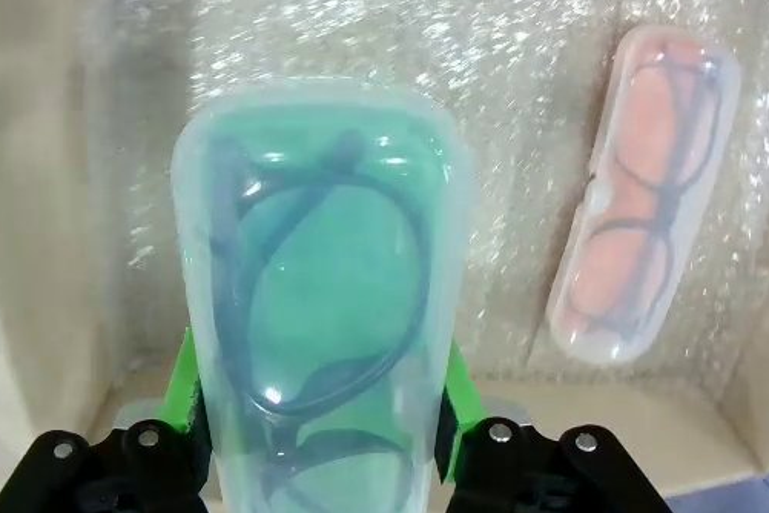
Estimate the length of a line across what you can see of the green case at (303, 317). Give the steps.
Actual span ≈ 5.4 cm
Endpoints: (189, 317), (453, 317)
Apparent span = 453 - 189 = 264 px
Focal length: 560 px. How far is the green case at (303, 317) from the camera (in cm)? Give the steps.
Distance from the camera = focal length · actual span / apparent span = 560 · 5.4 / 264 = 11.5 cm
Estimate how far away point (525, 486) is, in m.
0.093
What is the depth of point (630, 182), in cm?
22.7
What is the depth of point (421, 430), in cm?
11.8
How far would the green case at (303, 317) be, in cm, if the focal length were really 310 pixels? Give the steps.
Distance from the camera = focal length · actual span / apparent span = 310 · 5.4 / 264 = 6.3 cm
